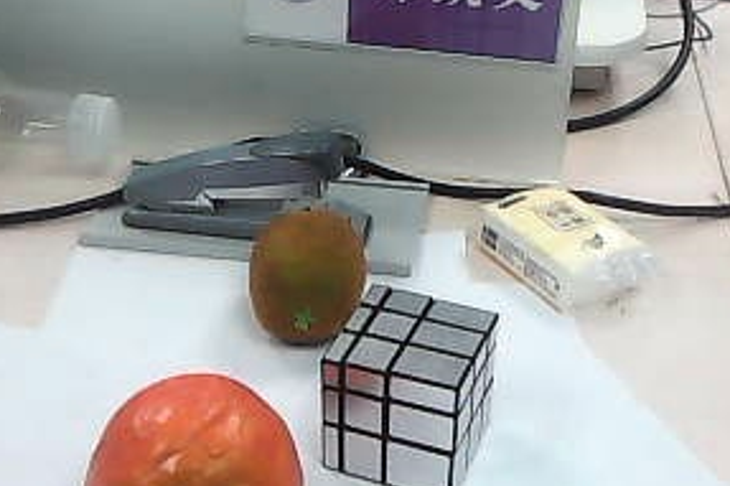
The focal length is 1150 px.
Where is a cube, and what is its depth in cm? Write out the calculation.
Location: (405, 372)
Endpoints: (381, 482), (430, 297)
Span in the image = √((430 − 381)² + (482 − 297)²) = 191 px
Physical span ≈ 7.8 cm
Distance from the camera = focal length × physical span / span in the image = 1150 × 7.8 / 191 = 47.0 cm
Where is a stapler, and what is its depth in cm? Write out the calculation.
Location: (230, 189)
Endpoints: (122, 218), (350, 165)
Span in the image = √((350 − 122)² + (218 − 165)²) = 234 px
Physical span ≈ 13.0 cm
Distance from the camera = focal length × physical span / span in the image = 1150 × 13.0 / 234 = 63.9 cm
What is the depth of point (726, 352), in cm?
56.1
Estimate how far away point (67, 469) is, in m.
0.475
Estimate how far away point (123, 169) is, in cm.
69.5
